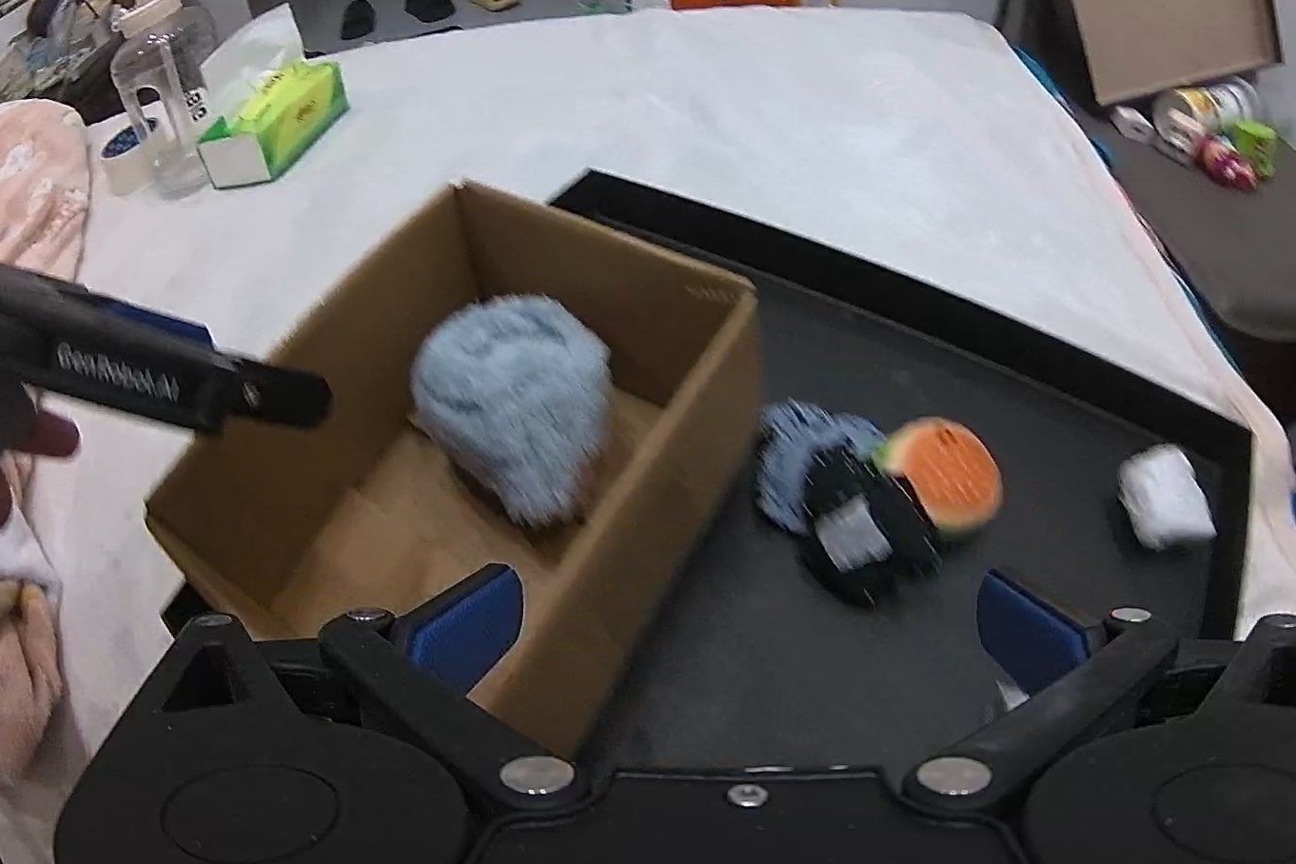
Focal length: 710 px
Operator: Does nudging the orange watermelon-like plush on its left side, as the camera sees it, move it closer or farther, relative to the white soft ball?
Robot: Closer.
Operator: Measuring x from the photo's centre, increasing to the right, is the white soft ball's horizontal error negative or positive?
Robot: Positive.
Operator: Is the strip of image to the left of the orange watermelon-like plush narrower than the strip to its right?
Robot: No.
